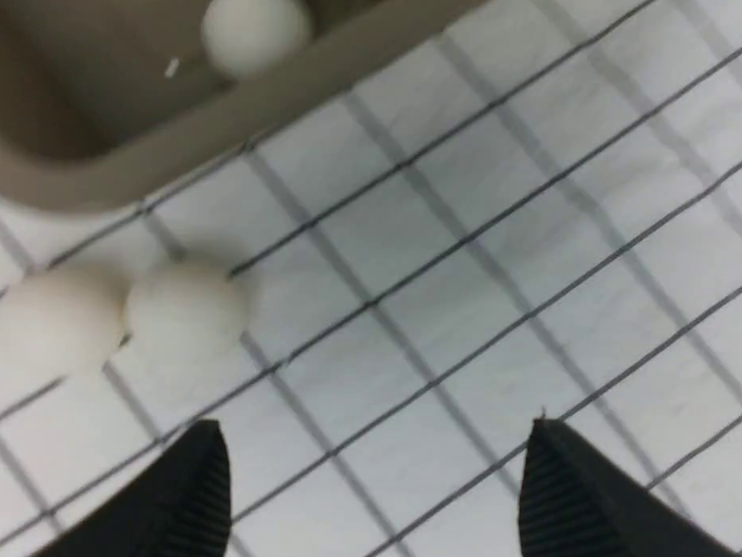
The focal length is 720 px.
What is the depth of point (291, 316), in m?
0.28
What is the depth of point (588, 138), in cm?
30.1
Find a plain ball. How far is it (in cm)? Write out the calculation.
Position in the image: (63, 308)
Endpoints: (0, 332), (123, 312)
Span in the image = sqrt((123 - 0)^2 + (332 - 312)^2) = 125 px
True span ≈ 4.1 cm
Depth = focal length * true span / span in the image = 720 * 4.1 / 125 = 23.6 cm
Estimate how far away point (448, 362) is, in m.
0.28
